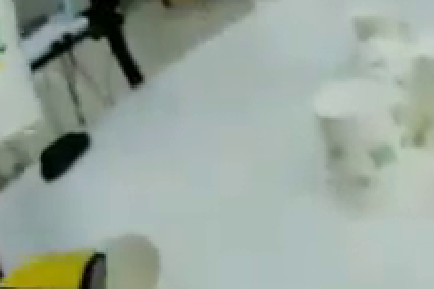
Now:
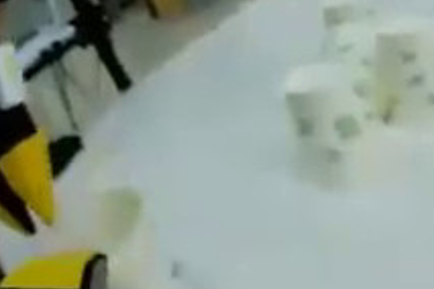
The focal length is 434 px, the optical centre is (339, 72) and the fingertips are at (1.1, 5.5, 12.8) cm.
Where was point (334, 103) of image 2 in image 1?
[370, 130]
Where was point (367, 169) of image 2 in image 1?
[398, 196]
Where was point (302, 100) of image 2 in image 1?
[335, 125]
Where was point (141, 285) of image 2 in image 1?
out of view
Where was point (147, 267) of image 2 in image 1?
out of view
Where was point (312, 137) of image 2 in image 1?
[344, 163]
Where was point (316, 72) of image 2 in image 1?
[349, 93]
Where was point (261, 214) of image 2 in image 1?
[284, 240]
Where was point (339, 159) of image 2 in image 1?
[370, 185]
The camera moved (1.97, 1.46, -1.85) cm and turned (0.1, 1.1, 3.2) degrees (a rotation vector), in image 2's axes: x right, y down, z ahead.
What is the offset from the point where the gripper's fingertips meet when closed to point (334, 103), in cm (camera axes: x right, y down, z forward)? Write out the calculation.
Same point in image 1: (370, 130)
Lens distortion: small
Without the rotation = (370, 130) rotated by (-0.1, -1.1, -3.2) degrees = (365, 129)
Disparity in x = 365 − 334 = 31 px
Pixels from centre = 365 − 339 = 26 px
Depth = (focal length × move right − pixels from centre × move ahead) / disparity = (434 × 1.97 − 26 × (-1.85)) / 31 = (854.98 − (-48.1)) / 31 = 903.08 / 31 = 29.1 cm
Right of the camera = (x − centre x) × depth / focal length = (334 − 339) × 29.1 / 434 = -0.3 cm
Down from the camera = (y − centre y) × depth / focal length = (103 − 72) × 29.1 / 434 = 2.1 cm
Offset = (right, down, depth) − fingertips = (-0.3, 2.1, 29.1) − (1.1, 5.5, 12.8) = (-1.4, -3.4, 16.3) cm
Between the fingers? no
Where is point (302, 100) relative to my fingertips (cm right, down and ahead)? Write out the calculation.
Same point in image 1: (335, 125)
Lens distortion: small
Without the rotation = (335, 125) rotated by (-0.1, -1.1, -3.2) degrees = (330, 126)
Disparity in x = 330 − 302 = 28 px
Pixels from centre = 330 − 339 = -9 px
Depth = (focal length × move right − pixels from centre × move ahead) / disparity = (434 × 1.97 − (-9) × (-1.85)) / 28 = (854.98 − 16.65) / 28 = 838.33 / 28 = 29.9 cm
Right of the camera = (x − centre x) × depth / focal length = (302 − 339) × 29.9 / 434 = -2.5 cm
Down from the camera = (y − centre y) × depth / focal length = (100 − 72) × 29.9 / 434 = 1.9 cm
Offset = (right, down, depth) − fingertips = (-2.5, 1.9, 29.9) − (1.1, 5.5, 12.8) = (-3.6, -3.6, 17.1) cm
Between the fingers? no
